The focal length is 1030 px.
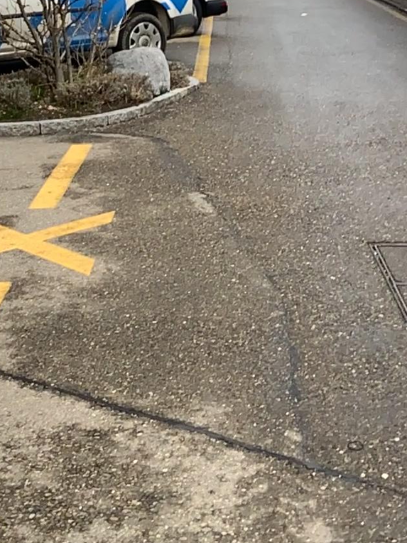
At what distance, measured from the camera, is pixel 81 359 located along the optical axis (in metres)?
3.72

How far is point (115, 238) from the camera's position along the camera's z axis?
4.98 metres

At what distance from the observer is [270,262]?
15.2 ft

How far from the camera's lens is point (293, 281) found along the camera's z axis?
14.5 ft

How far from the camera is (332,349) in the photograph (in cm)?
377

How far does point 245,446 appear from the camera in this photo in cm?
311
